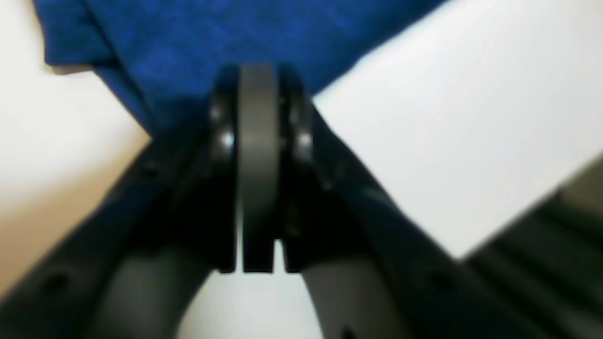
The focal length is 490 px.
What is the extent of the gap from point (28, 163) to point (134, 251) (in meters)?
0.088

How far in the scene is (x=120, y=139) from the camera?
0.454ft

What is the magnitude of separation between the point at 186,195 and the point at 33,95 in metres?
0.079

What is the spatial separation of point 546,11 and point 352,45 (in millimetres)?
62

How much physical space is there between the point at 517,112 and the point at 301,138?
96mm

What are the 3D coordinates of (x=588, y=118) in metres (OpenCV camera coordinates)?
(0.090, -0.017, 0.163)

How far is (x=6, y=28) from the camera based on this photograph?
12.7 centimetres

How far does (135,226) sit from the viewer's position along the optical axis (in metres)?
0.072

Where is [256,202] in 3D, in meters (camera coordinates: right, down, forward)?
(-0.009, 0.006, 0.095)

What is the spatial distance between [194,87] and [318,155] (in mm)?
63

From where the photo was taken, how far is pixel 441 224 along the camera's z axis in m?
0.164

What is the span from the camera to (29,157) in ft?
0.444

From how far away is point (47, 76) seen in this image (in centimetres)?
13.1

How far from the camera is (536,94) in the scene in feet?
0.520

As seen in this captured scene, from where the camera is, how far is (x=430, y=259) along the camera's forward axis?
69 millimetres

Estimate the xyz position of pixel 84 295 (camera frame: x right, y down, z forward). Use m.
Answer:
(-0.027, 0.016, 0.060)

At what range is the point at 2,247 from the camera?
14.0 cm
